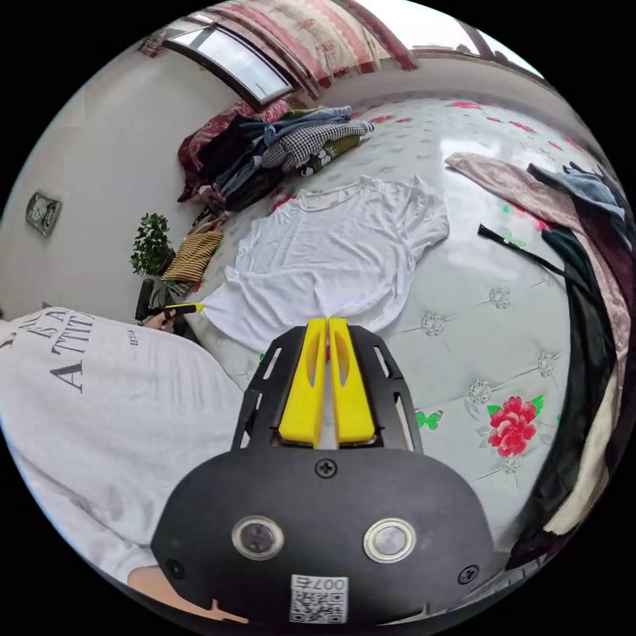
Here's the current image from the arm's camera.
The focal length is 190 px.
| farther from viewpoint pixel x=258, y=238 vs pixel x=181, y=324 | Pixel x=181, y=324. |
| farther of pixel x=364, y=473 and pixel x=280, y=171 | Pixel x=280, y=171. |
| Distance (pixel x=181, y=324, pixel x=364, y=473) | 1679 mm. |
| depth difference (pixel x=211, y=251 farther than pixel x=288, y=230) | 285 mm. |
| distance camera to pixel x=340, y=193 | 446 mm. |
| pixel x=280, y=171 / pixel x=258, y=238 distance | 408 mm. |
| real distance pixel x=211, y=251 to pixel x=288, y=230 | 528 mm. |
